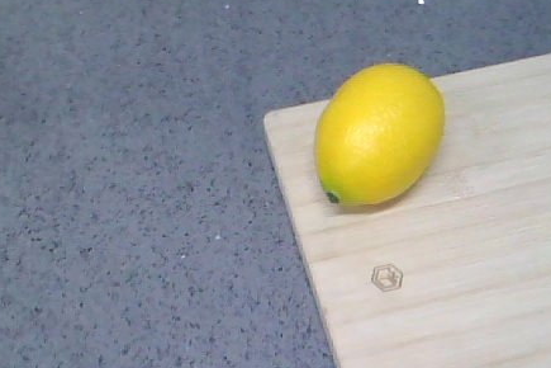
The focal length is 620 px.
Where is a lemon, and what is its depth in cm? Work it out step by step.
Position in the image: (379, 128)
Edges: (380, 64), (380, 202)
Apparent size = 202 - 64 = 138 px
Actual size ≈ 7.4 cm
Distance = focal length · actual size / apparent size = 620 · 7.4 / 138 = 33.2 cm
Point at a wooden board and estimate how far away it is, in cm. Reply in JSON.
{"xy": [514, 300], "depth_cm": 33.7}
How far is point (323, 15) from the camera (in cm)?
48.5
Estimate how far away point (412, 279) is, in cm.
34.4
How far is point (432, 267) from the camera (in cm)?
34.8
